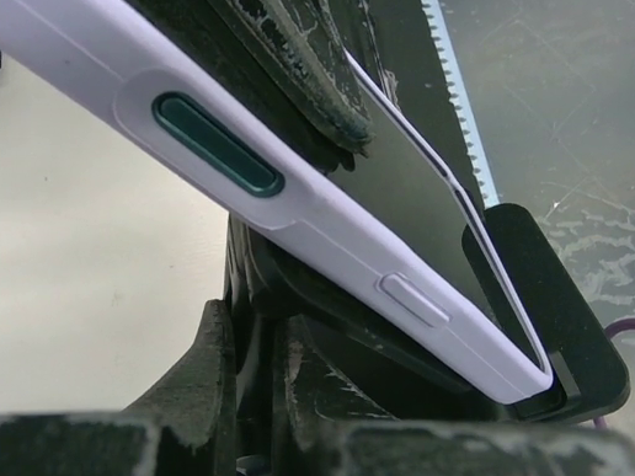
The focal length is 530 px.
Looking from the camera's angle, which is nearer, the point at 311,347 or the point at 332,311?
the point at 332,311

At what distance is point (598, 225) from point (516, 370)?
373 millimetres

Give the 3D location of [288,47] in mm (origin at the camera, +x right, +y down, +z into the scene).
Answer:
(-4, -26, 74)

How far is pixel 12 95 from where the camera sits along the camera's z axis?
0.37 m

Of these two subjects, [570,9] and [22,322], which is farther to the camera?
[570,9]

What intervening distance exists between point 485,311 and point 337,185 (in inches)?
1.84

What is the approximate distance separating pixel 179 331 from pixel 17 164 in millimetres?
167

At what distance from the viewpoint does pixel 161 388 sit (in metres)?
0.09

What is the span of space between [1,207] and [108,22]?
0.36 m

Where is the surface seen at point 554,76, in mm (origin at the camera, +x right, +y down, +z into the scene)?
(196, -135, 466)

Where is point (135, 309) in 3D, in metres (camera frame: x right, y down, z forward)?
(-0.123, 0.048, 0.348)

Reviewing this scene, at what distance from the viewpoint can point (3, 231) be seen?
0.34 metres

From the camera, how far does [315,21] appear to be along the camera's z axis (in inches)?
3.30

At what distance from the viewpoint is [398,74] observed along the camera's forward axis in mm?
437

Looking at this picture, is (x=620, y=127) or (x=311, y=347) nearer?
(x=311, y=347)

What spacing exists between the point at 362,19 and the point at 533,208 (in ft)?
0.67

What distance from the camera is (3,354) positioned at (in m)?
0.32

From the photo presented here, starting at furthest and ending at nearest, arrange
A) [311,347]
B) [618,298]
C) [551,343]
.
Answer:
[618,298]
[551,343]
[311,347]

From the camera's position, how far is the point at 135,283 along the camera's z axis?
0.35 metres

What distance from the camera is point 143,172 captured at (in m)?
0.38

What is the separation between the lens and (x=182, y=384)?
0.09m

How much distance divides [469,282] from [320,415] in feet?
0.15

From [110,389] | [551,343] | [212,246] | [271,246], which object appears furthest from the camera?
[212,246]
